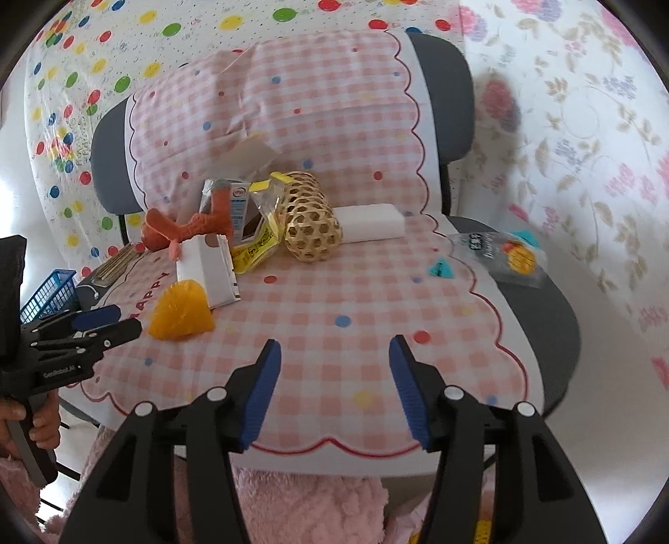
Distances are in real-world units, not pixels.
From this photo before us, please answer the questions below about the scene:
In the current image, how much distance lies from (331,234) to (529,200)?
487mm

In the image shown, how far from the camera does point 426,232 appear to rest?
1.173ft

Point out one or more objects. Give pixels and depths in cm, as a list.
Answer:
- checked cloth [335, 293]: 26.5 cm
- woven basket ball [312, 226]: 27.6 cm

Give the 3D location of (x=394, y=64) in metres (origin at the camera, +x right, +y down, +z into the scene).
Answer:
(0.101, -0.357, 0.300)

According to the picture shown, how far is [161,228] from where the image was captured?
0.273 meters

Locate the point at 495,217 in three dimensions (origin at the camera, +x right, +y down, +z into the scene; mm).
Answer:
(432, -174, 576)

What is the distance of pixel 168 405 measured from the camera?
177mm

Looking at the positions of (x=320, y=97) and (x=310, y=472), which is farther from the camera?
(x=320, y=97)

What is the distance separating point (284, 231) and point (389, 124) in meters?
0.251

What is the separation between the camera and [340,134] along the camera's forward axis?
0.361m

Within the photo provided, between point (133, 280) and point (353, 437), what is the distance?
0.414 metres

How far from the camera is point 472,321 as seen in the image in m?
0.214

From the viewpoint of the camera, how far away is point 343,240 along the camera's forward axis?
0.346 m

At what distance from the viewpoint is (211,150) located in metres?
0.351

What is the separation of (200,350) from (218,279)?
0.081 metres

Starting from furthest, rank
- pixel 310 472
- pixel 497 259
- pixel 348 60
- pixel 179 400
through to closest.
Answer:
pixel 348 60, pixel 497 259, pixel 179 400, pixel 310 472

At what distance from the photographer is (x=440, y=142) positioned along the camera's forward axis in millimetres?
354

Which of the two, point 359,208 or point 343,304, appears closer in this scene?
point 343,304
